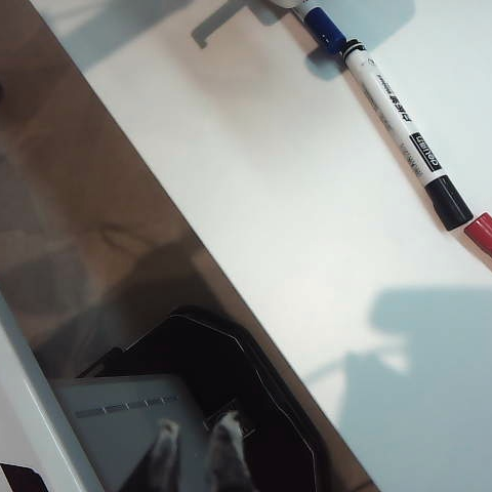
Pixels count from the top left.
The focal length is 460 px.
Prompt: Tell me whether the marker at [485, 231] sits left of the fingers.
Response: no

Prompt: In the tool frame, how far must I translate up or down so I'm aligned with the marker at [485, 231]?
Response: 2.2 inches down.

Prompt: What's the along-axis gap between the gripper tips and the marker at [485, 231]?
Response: 7.1 inches forward.

